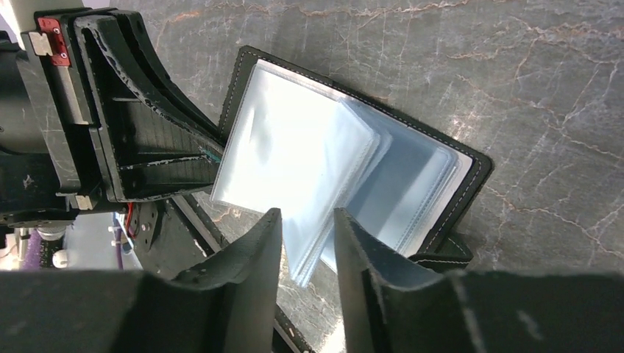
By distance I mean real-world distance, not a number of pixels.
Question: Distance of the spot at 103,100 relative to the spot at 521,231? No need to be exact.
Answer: 21 centimeters

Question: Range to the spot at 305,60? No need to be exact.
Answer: 22 centimeters

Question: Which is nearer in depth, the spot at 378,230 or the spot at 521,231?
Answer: the spot at 521,231

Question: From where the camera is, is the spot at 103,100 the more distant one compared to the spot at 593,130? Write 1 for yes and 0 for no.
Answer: 1

